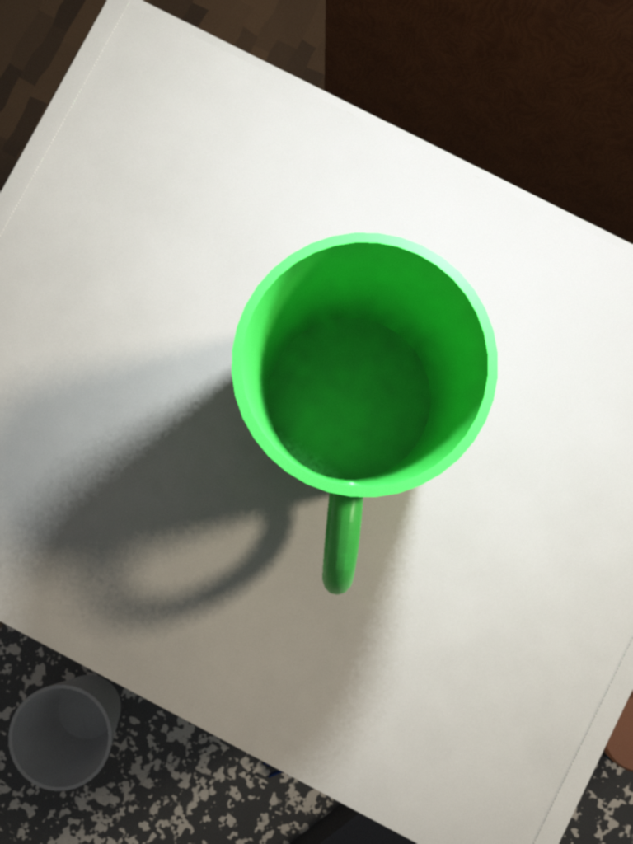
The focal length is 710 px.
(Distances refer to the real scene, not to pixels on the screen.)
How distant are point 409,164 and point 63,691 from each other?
1.935ft

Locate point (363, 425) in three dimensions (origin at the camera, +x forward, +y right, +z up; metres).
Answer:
(0.318, 0.021, -0.002)

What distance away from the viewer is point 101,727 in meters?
0.68

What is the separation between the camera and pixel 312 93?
331mm

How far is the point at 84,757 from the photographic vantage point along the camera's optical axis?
0.65 meters

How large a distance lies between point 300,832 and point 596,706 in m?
0.47

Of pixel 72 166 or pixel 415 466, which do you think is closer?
pixel 415 466

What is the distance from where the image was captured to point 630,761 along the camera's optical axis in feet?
1.76

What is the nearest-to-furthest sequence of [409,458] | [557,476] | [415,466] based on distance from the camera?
[415,466], [409,458], [557,476]

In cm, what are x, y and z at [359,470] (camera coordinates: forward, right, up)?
(31.7, 1.9, -2.1)

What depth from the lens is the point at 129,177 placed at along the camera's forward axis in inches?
12.96

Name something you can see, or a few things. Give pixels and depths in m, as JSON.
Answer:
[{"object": "cup", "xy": [65, 732], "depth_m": 0.677}]

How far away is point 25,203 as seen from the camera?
32.9 centimetres

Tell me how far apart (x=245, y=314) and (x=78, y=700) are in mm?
594

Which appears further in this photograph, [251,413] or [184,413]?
[184,413]

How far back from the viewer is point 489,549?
12.53 inches

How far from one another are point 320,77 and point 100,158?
115.1cm

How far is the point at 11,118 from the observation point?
4.409ft
